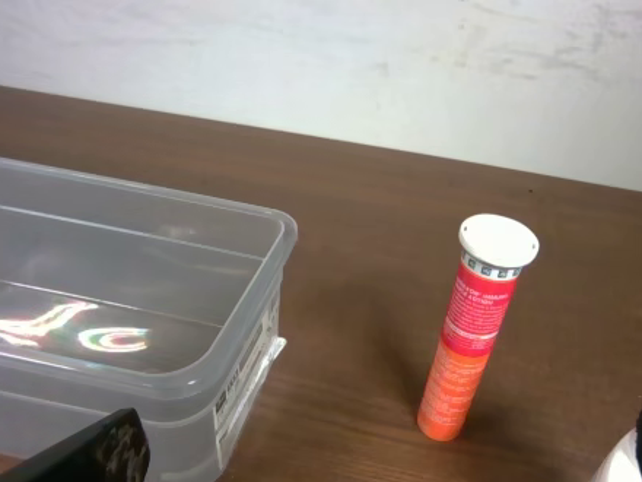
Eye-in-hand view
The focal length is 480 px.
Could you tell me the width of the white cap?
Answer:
About 3.4 centimetres across.
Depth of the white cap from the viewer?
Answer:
Around 20.8 centimetres.
